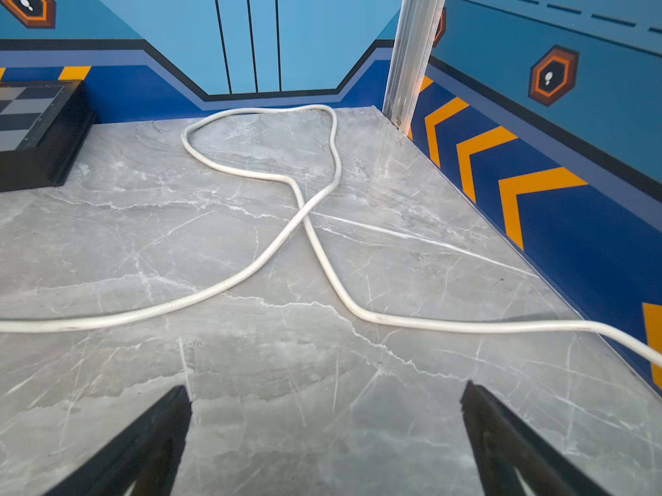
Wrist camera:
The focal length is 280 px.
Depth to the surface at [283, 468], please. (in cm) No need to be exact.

14 centimetres.

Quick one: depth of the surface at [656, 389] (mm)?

194 millimetres.

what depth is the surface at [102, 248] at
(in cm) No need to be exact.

22 centimetres.

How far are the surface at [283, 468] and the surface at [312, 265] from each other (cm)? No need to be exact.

12 centimetres.

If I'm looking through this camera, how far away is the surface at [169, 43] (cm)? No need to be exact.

34 centimetres.

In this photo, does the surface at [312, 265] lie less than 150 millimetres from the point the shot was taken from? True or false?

False.

